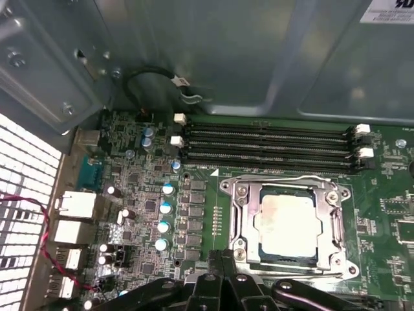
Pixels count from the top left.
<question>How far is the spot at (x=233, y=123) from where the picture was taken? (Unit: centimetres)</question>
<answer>Around 22.5 cm.</answer>
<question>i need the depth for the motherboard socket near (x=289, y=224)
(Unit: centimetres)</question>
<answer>Around 18.9 cm.</answer>
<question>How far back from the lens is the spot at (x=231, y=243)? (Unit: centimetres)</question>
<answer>Around 18.9 cm.</answer>
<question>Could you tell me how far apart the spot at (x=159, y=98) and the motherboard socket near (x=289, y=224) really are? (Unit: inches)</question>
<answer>Around 5.6 in.</answer>
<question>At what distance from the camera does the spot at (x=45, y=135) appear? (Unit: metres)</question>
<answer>Around 0.161 m.</answer>
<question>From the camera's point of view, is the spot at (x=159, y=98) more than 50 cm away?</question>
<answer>No.</answer>
